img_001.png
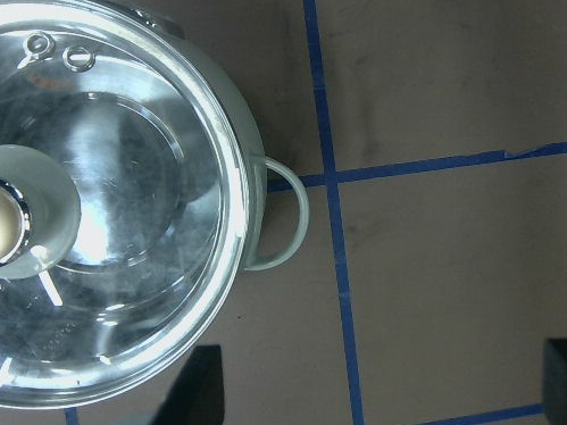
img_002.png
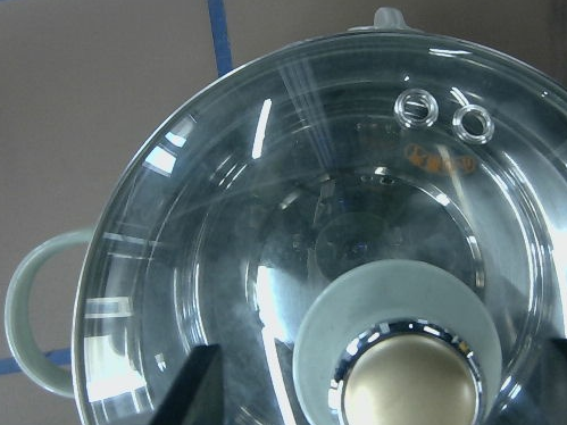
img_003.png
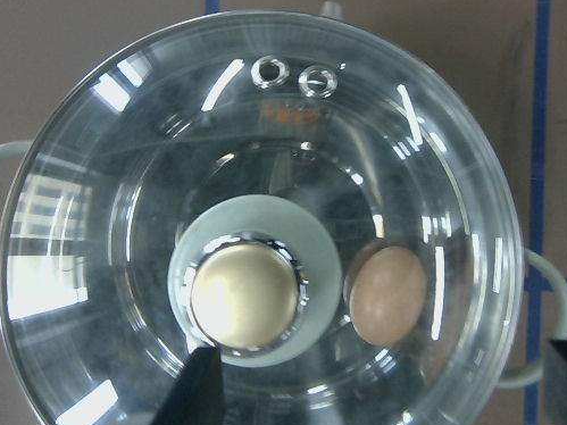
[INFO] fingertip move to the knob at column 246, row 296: 4.4 cm to the left, 0.9 cm up, 2.3 cm forward
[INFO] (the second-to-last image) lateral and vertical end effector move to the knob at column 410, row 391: 0.7 cm to the right, 0.1 cm down
